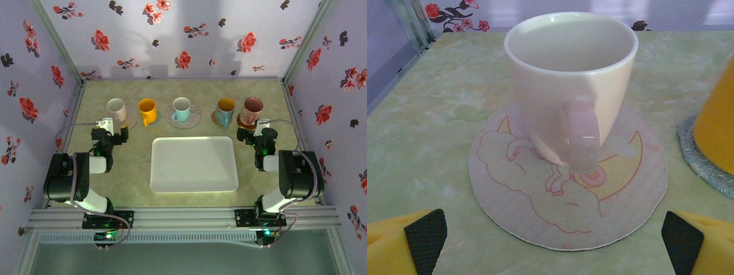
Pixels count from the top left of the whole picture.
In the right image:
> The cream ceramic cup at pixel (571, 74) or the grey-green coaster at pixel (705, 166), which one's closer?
The cream ceramic cup.
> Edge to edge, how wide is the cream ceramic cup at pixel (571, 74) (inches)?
About 2.8 in.
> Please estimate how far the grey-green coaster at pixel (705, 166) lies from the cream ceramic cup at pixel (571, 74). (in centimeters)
About 15.3 cm.
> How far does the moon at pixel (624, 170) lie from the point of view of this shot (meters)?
About 0.192 m.
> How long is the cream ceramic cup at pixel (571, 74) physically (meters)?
About 0.109 m.
